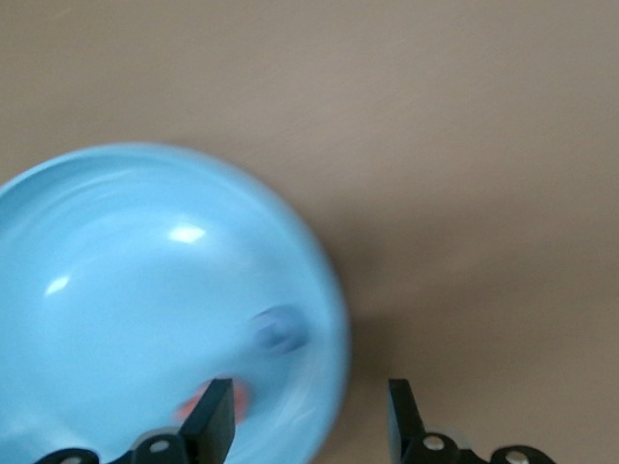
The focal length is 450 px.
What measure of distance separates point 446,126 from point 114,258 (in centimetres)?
18.1

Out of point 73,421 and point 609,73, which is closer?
point 609,73

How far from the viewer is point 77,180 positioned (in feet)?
0.73

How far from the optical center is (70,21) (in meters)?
0.23

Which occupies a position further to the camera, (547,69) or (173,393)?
(173,393)

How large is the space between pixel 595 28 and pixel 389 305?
175 millimetres

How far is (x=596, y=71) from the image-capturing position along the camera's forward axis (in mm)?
218

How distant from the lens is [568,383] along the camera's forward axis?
0.776 ft

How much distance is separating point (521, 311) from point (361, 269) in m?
0.09

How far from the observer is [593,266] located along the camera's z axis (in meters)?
0.23

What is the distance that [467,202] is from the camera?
22.9 cm

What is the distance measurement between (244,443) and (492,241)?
16.8 centimetres

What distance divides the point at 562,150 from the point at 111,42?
23.5 centimetres

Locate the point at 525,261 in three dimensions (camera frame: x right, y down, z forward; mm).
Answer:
(114, 15, 231)

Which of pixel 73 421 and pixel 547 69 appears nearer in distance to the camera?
pixel 547 69

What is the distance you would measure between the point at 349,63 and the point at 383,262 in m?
0.10

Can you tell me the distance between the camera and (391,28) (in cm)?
22.1

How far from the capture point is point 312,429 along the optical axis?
0.740ft

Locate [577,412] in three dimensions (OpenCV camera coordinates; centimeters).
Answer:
(14.8, 9.9, 23.8)

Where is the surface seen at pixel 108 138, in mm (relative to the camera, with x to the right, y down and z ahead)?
(-102, -47, 235)

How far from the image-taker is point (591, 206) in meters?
0.23
